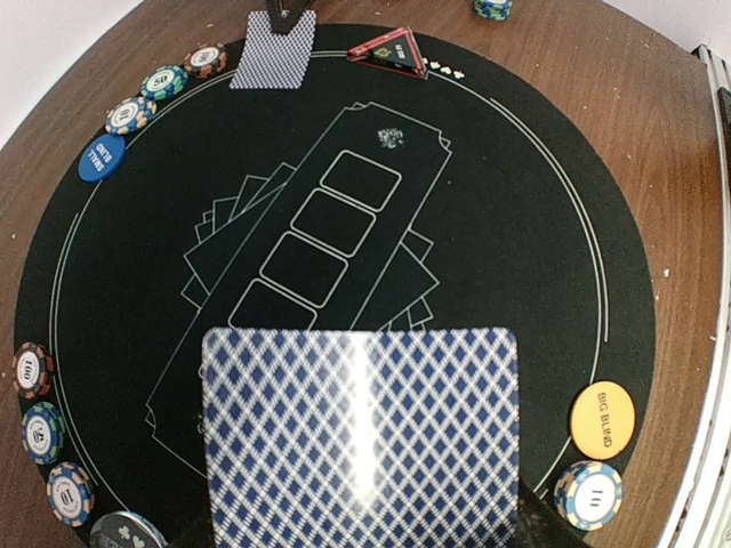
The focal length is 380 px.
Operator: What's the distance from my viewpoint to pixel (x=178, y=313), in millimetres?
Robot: 217 mm from the camera.
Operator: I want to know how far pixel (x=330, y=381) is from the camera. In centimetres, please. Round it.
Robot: About 7 cm from the camera.
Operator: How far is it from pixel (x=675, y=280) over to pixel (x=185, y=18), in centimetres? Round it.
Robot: They're about 53 cm apart.
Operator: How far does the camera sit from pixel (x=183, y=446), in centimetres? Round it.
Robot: It's 19 cm away.
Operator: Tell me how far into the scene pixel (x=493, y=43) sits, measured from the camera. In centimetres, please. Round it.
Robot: The depth is 30 cm.
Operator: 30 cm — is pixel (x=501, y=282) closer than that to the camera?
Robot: yep
